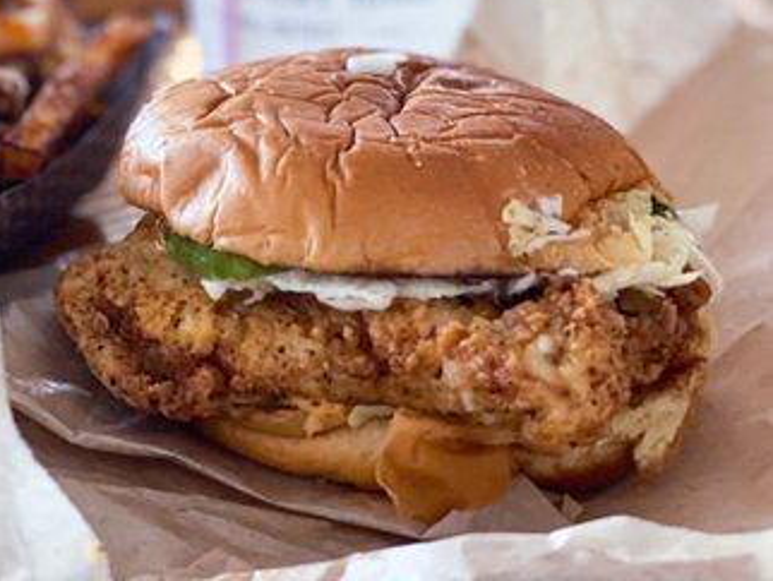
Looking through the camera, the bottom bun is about 551 millimetres away.
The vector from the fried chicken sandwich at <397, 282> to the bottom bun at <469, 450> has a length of 36 millimetres.
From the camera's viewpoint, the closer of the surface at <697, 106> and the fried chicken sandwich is the fried chicken sandwich.
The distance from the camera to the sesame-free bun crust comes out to 559 millimetres.
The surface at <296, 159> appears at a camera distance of 562 millimetres.
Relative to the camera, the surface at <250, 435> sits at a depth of 569 millimetres.
